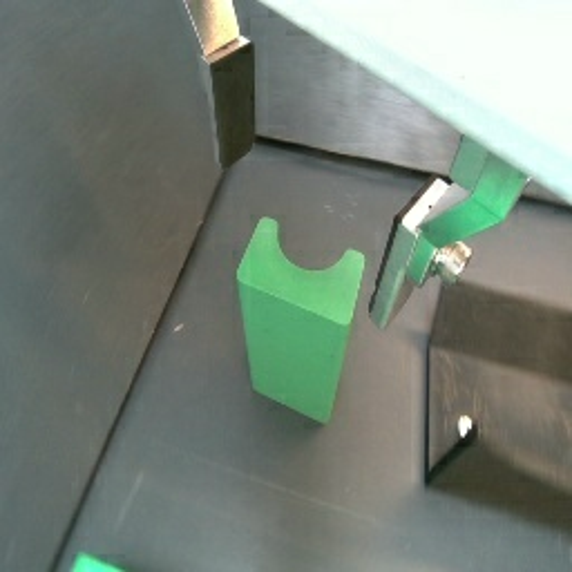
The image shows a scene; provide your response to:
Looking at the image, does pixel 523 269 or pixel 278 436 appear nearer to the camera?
pixel 278 436

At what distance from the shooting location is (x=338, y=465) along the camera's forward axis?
0.230 m

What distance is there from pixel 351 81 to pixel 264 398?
249 millimetres

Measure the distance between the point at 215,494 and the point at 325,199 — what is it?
0.719ft

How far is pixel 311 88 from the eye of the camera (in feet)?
1.167

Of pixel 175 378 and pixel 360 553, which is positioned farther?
pixel 175 378

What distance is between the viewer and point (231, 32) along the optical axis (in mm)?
151

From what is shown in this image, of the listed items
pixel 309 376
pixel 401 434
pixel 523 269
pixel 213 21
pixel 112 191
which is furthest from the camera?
pixel 523 269

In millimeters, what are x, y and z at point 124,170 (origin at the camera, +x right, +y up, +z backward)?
(-120, 68, -270)

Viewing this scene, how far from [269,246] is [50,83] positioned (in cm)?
18.7

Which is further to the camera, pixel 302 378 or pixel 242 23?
pixel 242 23

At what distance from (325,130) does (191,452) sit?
261mm

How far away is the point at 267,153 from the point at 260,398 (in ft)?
0.677

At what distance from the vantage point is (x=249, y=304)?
7.22 inches

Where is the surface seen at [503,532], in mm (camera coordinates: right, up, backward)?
(137, -112, -212)

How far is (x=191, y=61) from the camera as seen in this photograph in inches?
13.35

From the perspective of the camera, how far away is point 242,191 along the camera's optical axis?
0.347m

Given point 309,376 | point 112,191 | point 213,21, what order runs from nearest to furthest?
point 213,21 < point 309,376 < point 112,191

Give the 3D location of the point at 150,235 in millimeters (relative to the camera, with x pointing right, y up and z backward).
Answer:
(-102, 32, -278)

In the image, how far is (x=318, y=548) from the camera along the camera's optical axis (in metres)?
0.209

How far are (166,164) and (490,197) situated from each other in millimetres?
265

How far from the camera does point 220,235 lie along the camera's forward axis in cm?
32.1

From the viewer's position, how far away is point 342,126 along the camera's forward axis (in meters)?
0.354
